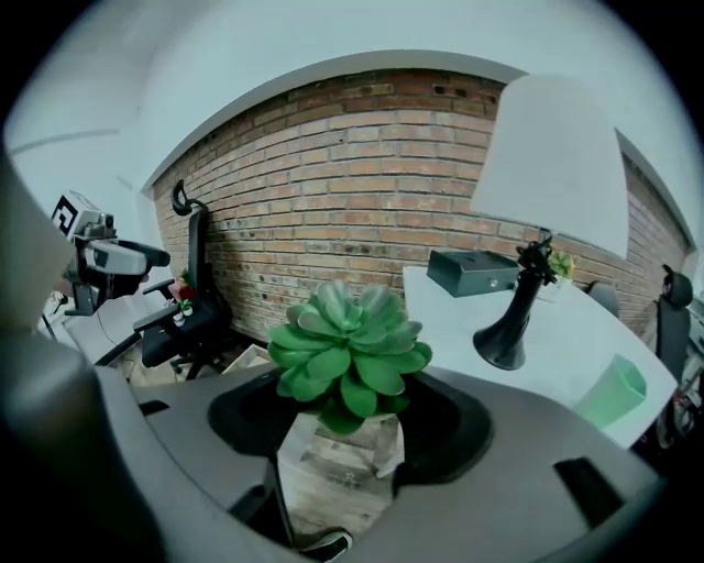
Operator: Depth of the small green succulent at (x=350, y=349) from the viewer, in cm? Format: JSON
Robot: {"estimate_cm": 6.6}
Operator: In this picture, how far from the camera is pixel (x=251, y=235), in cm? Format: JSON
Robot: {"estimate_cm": 76.9}
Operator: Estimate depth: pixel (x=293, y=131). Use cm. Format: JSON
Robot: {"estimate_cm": 52.1}
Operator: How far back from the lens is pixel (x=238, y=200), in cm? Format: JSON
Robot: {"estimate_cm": 71.4}
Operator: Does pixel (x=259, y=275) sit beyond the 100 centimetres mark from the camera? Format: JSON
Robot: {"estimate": false}
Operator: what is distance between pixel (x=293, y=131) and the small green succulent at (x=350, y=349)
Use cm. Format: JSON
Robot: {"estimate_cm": 79.3}
